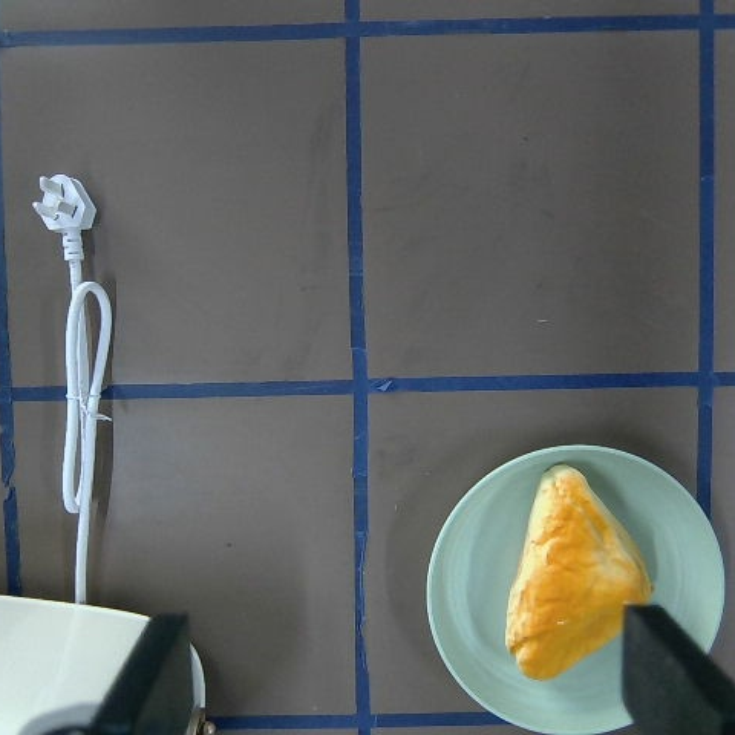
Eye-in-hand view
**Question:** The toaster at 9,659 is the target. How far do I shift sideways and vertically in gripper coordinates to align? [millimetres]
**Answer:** 212 mm left / 141 mm down

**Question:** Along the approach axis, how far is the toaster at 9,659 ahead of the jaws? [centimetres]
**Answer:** roughly 24.2 cm

